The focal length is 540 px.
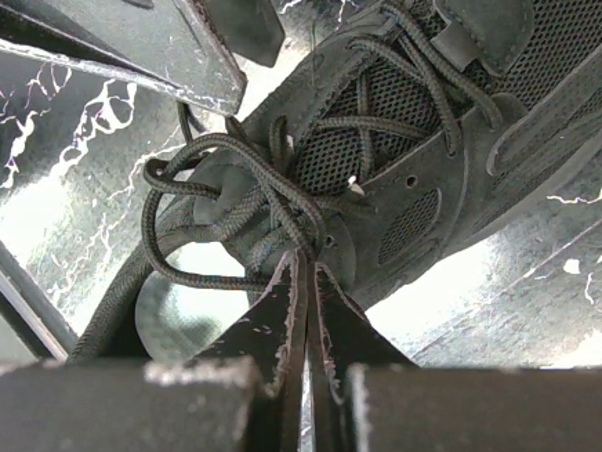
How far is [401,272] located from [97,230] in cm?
21.0

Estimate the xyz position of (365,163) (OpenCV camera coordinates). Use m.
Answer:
(0.019, -0.018, 0.157)

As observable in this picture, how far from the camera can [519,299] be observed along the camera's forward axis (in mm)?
241

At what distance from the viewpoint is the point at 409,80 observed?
16.0 centimetres

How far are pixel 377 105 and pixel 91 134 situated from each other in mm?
209

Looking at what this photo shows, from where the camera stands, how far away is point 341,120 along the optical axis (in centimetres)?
15.5

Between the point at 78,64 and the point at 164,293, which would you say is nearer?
the point at 78,64

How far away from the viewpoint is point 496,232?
238 mm

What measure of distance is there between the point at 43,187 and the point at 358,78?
0.251m

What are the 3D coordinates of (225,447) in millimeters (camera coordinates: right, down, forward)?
(-5, 14, 35)

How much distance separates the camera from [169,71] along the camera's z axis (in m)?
0.147

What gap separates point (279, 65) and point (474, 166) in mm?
127

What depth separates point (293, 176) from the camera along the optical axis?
15.9 centimetres

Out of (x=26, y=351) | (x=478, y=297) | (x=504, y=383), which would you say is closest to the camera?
(x=504, y=383)

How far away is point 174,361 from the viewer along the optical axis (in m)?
0.261

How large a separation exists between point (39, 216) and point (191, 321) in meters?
0.157

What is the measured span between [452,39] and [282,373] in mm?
116

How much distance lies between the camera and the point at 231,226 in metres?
0.158

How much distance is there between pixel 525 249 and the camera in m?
0.235

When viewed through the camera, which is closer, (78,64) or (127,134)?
(78,64)

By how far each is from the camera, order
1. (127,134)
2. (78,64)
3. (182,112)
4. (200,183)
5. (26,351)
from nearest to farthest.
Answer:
(78,64) → (200,183) → (182,112) → (127,134) → (26,351)

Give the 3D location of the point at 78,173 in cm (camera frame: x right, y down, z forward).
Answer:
(-13.3, -3.1, 32.3)

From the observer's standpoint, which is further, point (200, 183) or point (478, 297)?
point (478, 297)
